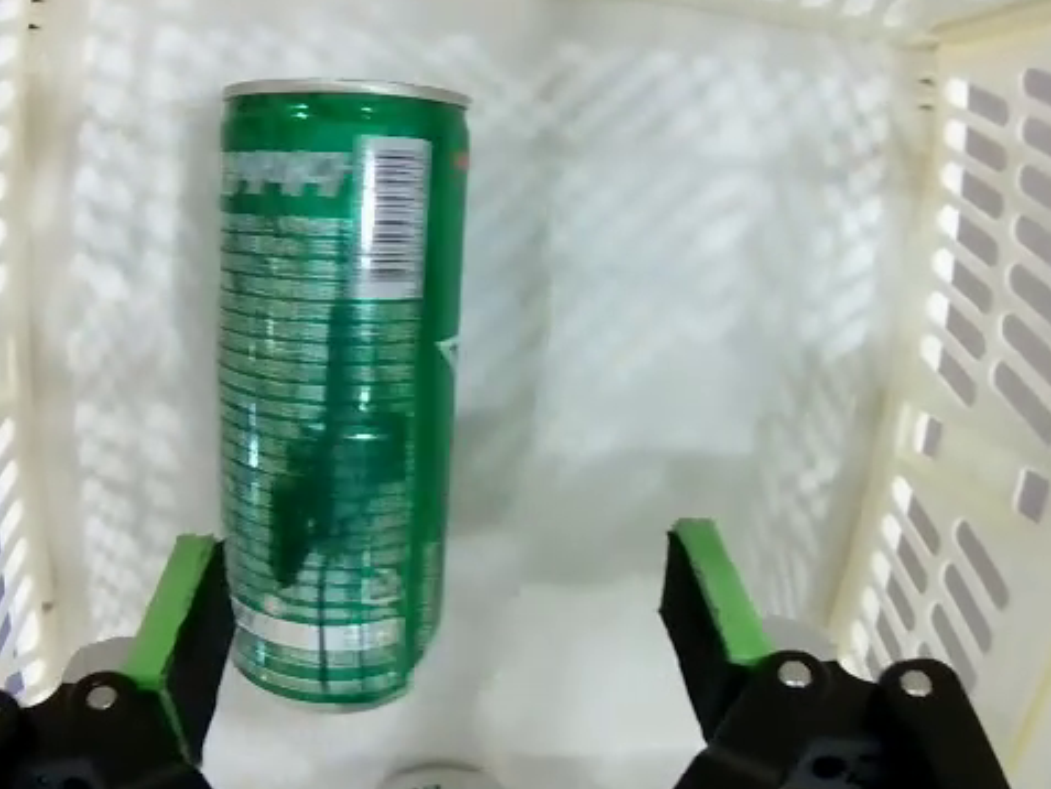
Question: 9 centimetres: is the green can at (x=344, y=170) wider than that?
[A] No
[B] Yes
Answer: A

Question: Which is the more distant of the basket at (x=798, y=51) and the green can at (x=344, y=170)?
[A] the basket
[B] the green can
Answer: A

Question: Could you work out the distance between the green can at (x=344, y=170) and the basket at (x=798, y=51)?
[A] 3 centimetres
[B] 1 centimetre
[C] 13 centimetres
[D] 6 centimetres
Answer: C

